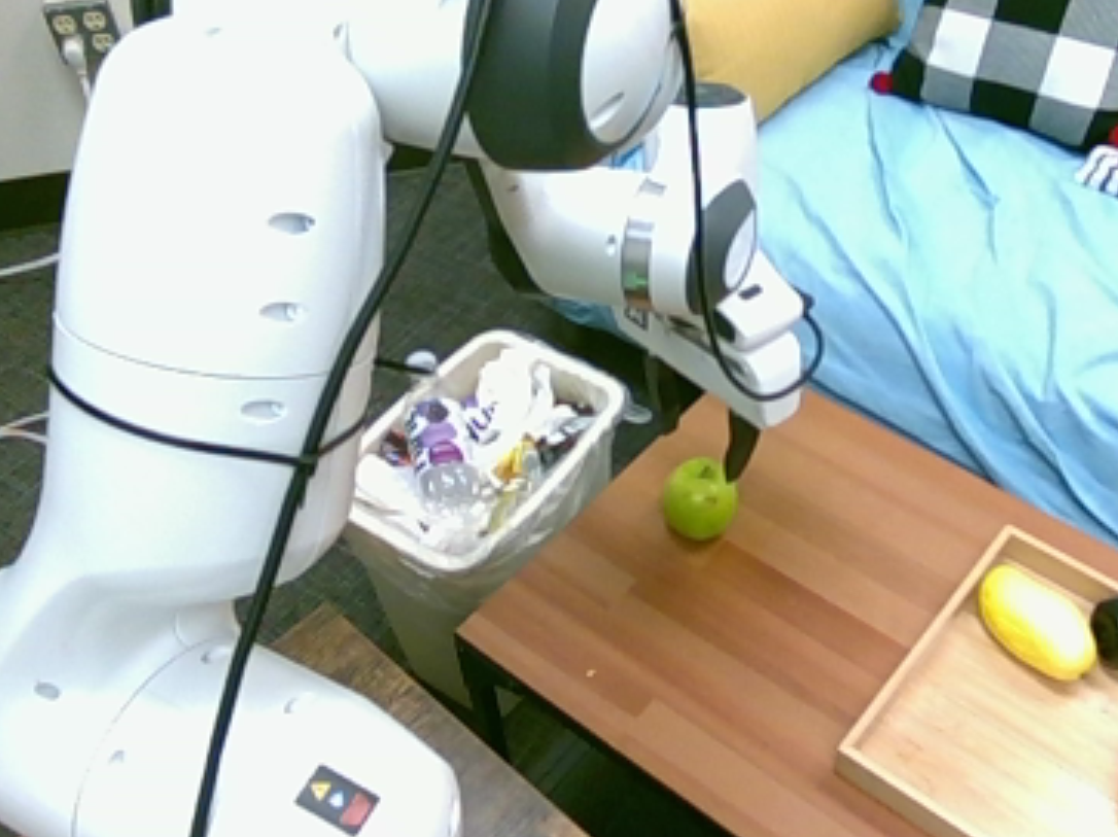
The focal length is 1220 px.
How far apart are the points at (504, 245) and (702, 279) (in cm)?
14.0
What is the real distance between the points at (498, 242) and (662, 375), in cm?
27.6
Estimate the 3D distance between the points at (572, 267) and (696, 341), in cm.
18.7
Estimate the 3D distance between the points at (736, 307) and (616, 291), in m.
0.121
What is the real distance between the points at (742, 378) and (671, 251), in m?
0.177
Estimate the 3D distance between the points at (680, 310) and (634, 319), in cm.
21.5
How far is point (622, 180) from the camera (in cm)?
84.6
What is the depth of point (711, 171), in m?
0.843
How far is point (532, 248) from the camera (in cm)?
84.2
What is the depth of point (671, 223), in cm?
81.9
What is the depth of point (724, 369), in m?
0.982
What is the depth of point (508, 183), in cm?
76.3
